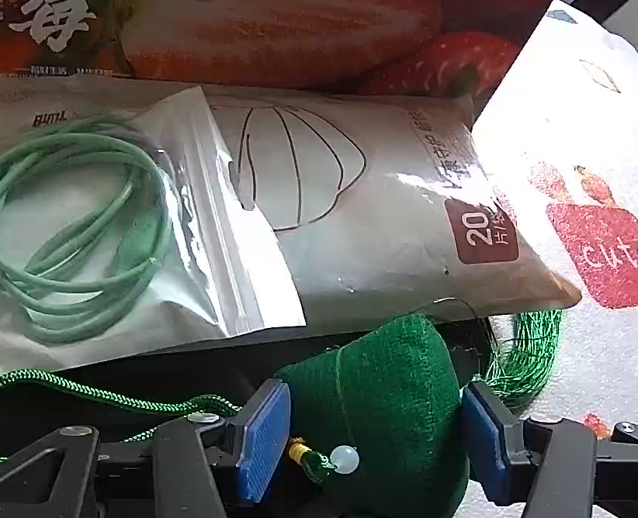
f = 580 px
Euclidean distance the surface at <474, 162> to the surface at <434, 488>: 17.1 centimetres
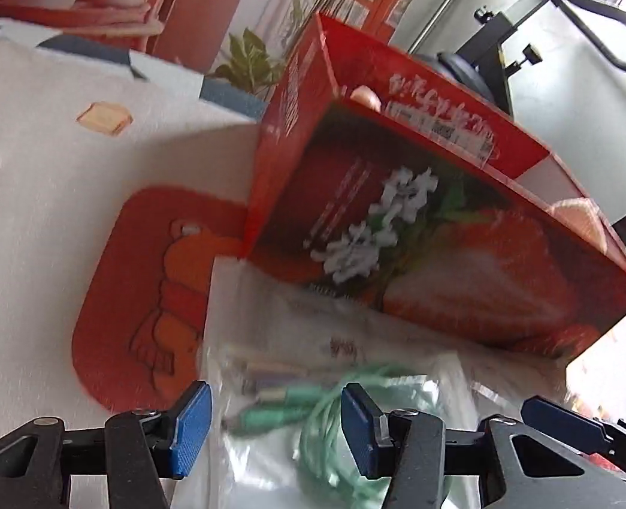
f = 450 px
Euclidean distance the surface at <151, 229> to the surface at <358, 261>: 13.0 centimetres
